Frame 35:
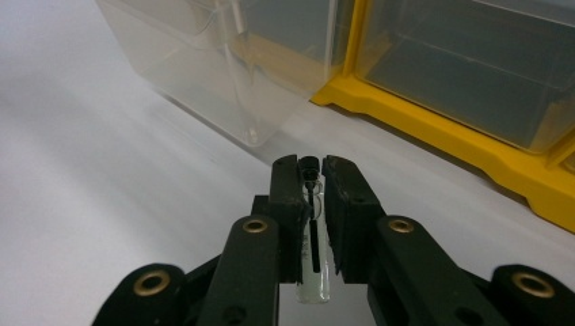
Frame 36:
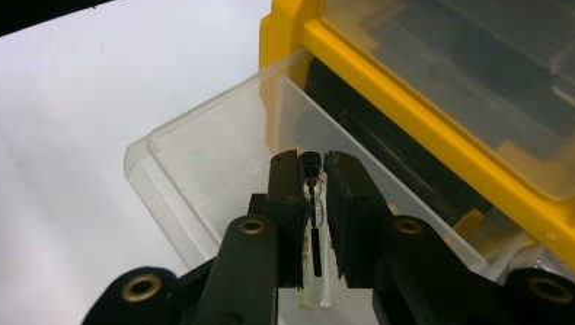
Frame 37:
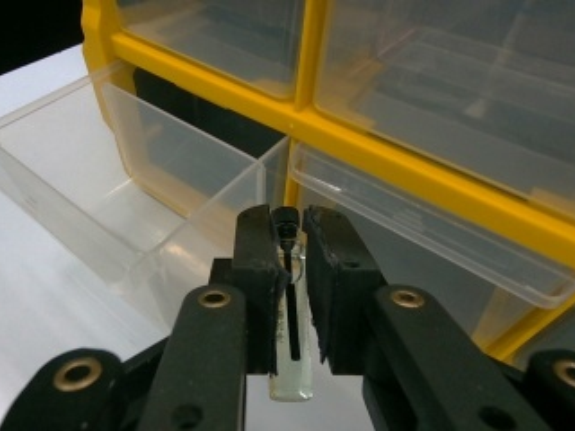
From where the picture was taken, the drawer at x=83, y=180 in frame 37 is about twenty-three centimetres away.
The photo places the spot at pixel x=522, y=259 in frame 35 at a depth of fifteen centimetres.
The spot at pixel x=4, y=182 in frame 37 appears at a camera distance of sixteen centimetres.
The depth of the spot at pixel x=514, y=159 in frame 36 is ten centimetres.
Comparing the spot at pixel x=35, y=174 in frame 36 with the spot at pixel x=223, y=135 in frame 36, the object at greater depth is the spot at pixel x=35, y=174 in frame 36.
